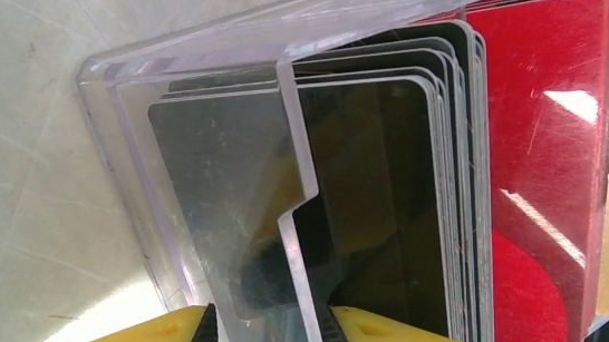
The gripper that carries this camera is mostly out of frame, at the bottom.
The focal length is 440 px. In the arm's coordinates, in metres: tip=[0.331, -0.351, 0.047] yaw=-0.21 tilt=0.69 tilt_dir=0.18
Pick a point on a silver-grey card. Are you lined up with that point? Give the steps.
Silver-grey card: at (218, 208)
Spot straight below the gripper: (268, 328)
Gap right in the image ≈ -0.007 m
Gap up in the image ≈ 0.026 m
Image right, in the arm's axes = (cos(yaw), sin(yaw)) = (cos(-0.21), sin(-0.21)) = (0.978, -0.208)
Image up, in the arm's axes = (-sin(yaw), cos(yaw)) = (0.208, 0.978)
Move = gap right × image right + gap up × image up = -0.007 × (0.978, -0.208) + 0.026 × (0.208, 0.978) = (-0.001, 0.027) m
Goal = tip + move = (0.331, -0.351) + (-0.001, 0.027) = (0.330, -0.324) m
Length of the move = √((-0.001)² + 0.027²) = 0.027 m
Lined up (within 0.02 m)? 0.027 ≥ 0.02, so no
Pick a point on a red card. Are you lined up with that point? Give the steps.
Red card: at (540, 175)
Spot straight below the gripper: (268, 328)
Gap right in the image ≈ 0.046 m
Gap up in the image ≈ 0.032 m
Image right, in the arm's axes = (cos(yaw), sin(yaw)) = (cos(-0.21), sin(-0.21)) = (0.978, -0.208)
Image up, in the arm's axes = (-sin(yaw), cos(yaw)) = (0.208, 0.978)
Move = gap right × image right + gap up × image up = 0.046 × (0.978, -0.208) + 0.032 × (0.208, 0.978) = (0.052, 0.022) m
Goal = tip + move = (0.331, -0.351) + (0.052, 0.022) = (0.383, -0.329) m
Length of the move = √(0.052² + 0.022²) = 0.056 m
Lined up (within 0.02 m)? 0.056 ≥ 0.02, so no
